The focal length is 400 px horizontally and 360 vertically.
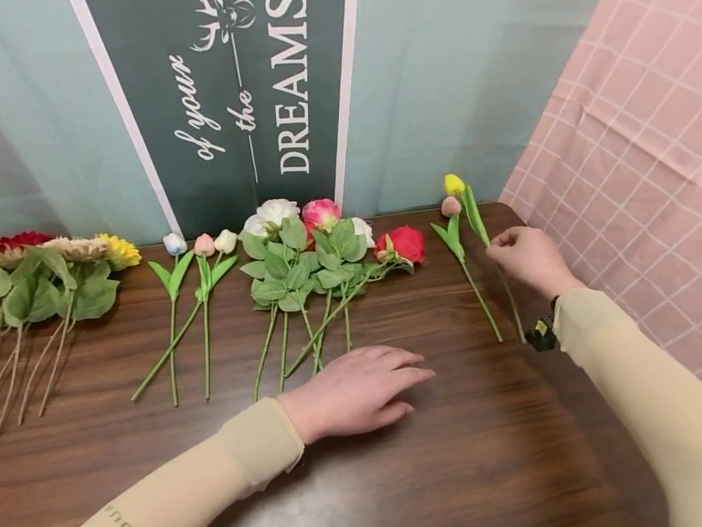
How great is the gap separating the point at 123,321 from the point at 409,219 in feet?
1.763

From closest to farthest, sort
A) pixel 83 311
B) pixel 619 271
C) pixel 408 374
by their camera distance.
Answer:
pixel 408 374 → pixel 83 311 → pixel 619 271

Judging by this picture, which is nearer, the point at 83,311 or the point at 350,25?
the point at 350,25

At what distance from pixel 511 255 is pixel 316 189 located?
341 mm

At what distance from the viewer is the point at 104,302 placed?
55.4 centimetres

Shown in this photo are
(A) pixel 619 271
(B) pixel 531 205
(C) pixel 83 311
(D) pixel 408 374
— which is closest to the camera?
(D) pixel 408 374

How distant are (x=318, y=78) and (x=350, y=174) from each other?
0.647ft

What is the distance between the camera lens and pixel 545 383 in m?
0.570

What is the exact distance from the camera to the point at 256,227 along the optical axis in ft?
2.165

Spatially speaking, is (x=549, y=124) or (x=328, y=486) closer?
(x=328, y=486)

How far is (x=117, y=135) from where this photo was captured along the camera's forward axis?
0.514 metres

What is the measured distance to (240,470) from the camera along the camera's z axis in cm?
35.4

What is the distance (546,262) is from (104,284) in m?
0.623

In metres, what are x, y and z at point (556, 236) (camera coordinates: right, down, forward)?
(0.364, -0.056, 0.743)

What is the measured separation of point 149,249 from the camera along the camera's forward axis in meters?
0.678

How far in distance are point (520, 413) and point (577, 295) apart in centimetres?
18.7

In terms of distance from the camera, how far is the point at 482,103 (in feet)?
2.085

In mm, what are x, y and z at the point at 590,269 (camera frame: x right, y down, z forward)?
(384, 9, 679)

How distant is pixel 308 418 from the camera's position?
386 millimetres

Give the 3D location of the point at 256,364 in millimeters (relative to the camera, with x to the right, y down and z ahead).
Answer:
(-131, 154, 544)

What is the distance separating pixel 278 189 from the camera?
0.680 m

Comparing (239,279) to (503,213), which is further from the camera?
(503,213)

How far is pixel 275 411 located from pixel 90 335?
1.154 feet
